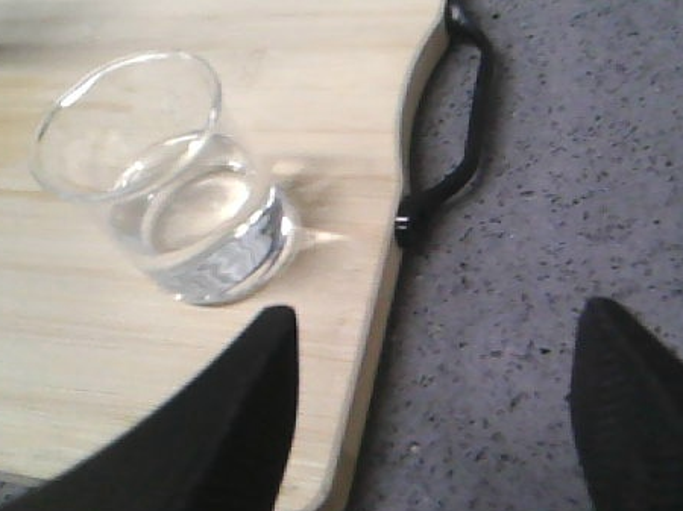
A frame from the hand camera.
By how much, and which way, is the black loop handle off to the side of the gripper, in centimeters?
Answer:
0.8 centimeters left
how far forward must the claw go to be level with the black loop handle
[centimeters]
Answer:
11.0 centimeters
